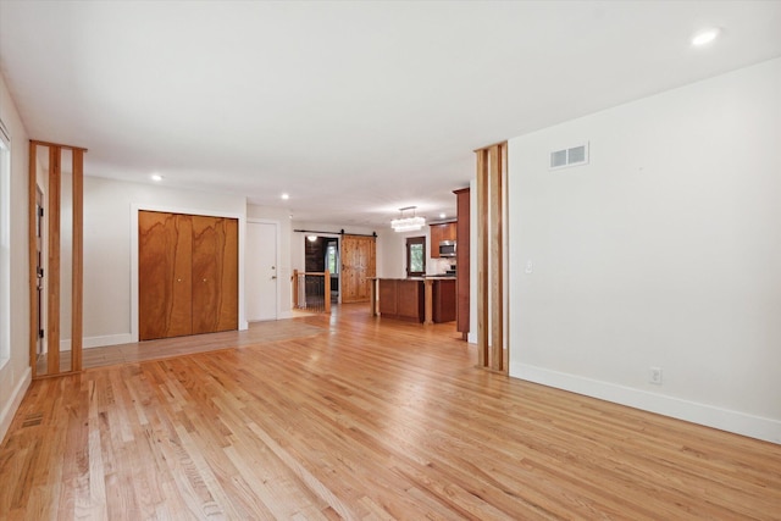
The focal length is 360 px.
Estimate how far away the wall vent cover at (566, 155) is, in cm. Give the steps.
Edges: (549, 159), (588, 152)
True size ≈ 36.8 cm
Apparent size = √((588 − 549)² + (159 − 152)²) = 40 px
Distance from the camera = focal length × true size / apparent size = 360 × 36.8 / 40 = 331.2 cm
